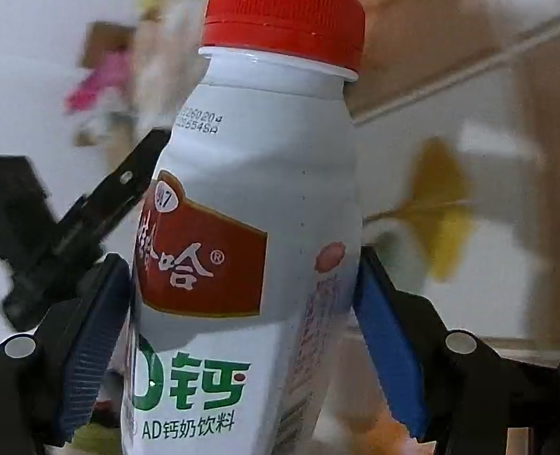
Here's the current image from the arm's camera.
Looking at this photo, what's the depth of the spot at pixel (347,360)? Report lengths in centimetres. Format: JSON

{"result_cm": 18.1}

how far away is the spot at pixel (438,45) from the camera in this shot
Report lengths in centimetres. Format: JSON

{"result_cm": 13.5}

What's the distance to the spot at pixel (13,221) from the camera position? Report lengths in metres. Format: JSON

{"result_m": 0.248}

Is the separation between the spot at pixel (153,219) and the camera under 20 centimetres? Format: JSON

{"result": true}

